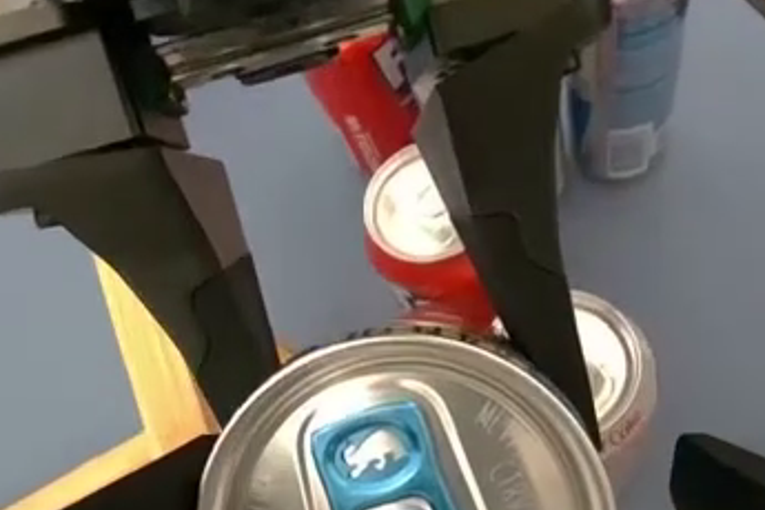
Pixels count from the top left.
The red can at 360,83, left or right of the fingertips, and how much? Left: 2.5 cm.
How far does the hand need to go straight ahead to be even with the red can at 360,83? 28.0 cm.
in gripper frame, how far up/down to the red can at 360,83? Up: 5.5 cm.
